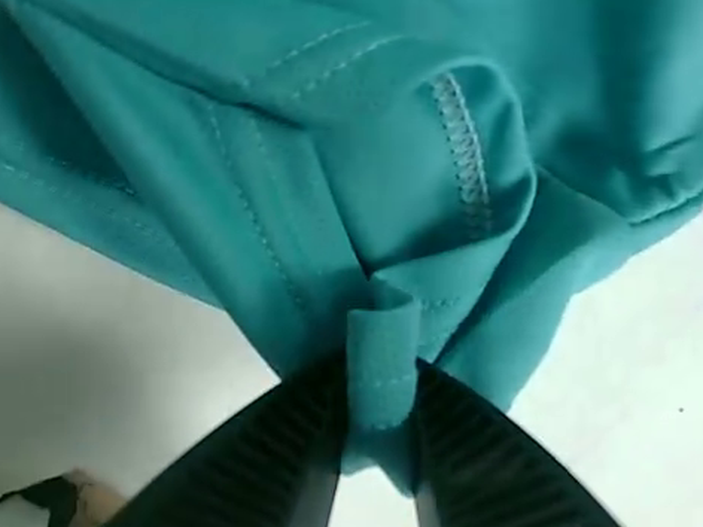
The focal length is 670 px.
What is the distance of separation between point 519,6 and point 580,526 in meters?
0.11

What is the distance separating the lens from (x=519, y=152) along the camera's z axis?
14.4 cm

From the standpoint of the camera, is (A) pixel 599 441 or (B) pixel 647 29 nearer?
(B) pixel 647 29

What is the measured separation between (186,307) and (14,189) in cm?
4.3

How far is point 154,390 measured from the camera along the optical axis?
0.551ft

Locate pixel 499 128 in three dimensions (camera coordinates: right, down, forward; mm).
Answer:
(32, -29, 142)

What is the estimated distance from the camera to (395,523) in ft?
0.59

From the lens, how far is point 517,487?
92 mm

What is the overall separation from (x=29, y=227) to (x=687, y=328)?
163 mm

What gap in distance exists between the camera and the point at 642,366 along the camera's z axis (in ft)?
0.57

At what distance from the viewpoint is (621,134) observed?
0.15 meters

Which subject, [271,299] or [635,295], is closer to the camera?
[271,299]

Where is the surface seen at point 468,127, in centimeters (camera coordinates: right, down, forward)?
(2.5, -2.9, 14.0)

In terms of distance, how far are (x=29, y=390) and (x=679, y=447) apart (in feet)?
0.56

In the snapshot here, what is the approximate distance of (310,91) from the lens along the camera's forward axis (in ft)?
0.43

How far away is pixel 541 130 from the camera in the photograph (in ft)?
0.51

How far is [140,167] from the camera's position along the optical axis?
0.433ft

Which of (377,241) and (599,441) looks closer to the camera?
(377,241)

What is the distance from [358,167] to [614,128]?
0.211 feet

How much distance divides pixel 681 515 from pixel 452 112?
13.7 centimetres

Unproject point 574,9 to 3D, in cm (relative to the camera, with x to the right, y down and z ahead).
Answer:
(5.1, -5.8, 15.0)
